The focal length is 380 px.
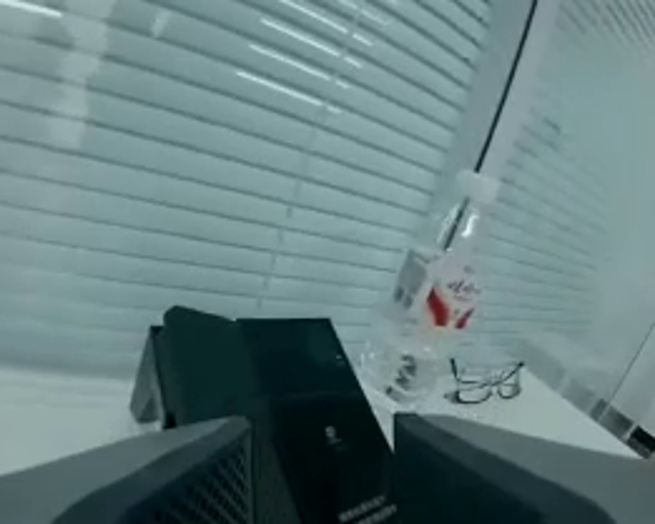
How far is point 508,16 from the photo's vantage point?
0.324m

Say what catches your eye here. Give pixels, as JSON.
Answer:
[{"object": "handset", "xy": [330, 460]}]

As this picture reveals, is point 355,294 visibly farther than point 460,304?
Yes

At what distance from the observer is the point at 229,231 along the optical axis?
0.298 meters

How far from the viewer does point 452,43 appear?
32.0 centimetres

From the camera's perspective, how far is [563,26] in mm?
361

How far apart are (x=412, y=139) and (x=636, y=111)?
0.472 meters

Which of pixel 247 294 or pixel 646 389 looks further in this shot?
pixel 646 389

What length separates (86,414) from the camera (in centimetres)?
23.5

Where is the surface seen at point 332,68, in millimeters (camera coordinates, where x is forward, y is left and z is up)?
(280, -5, 154)

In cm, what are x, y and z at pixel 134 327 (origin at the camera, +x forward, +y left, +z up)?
(29.0, 15.8, -5.5)

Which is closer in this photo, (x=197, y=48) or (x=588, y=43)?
(x=197, y=48)

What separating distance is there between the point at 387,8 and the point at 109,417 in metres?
0.390

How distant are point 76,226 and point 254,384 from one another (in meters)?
0.172

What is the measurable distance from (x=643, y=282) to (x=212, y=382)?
3.380 feet

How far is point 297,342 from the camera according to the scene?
0.231 meters

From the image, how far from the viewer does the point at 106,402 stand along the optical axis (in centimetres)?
25.3

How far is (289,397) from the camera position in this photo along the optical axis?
0.200 metres
